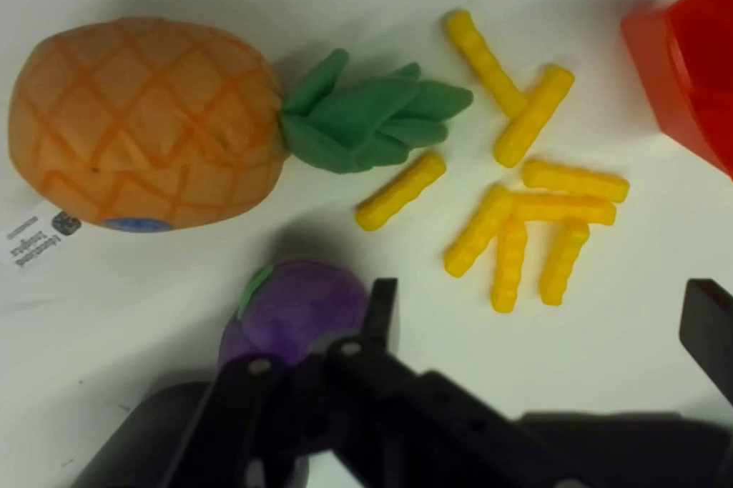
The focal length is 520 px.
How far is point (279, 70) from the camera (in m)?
0.246
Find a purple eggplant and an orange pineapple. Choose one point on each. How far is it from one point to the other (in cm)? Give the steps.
Purple eggplant: pixel (299, 305), depth ≈ 23.1 cm
Orange pineapple: pixel (147, 123), depth ≈ 17.7 cm
Difference in the image plane ≈ 7.8 cm
Depth difference = 23.1 - 17.7 = 5.4 cm
Distance = sqrt(difference in the image plane^2 + depth difference^2) = sqrt(7.8^2 + 5.4^2) = 9.5 cm
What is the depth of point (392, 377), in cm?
10.1
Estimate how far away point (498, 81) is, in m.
0.241
